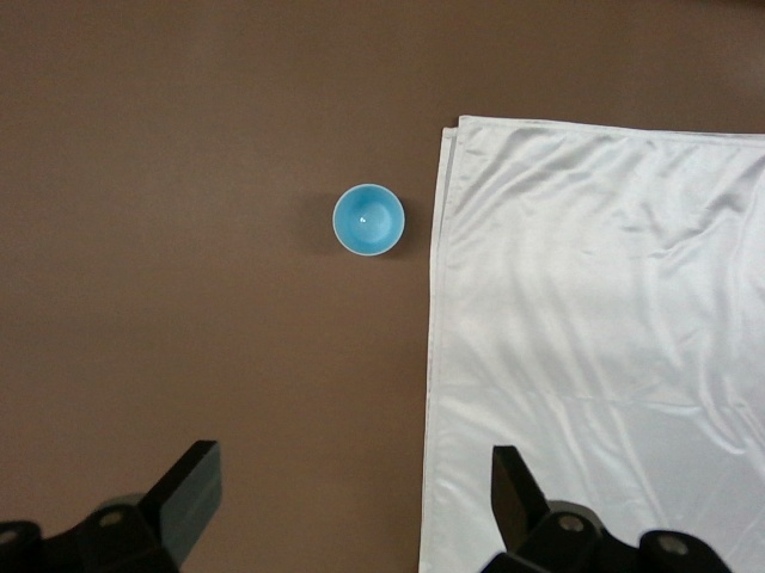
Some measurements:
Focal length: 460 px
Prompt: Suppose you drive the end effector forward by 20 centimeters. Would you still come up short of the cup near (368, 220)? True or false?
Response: True

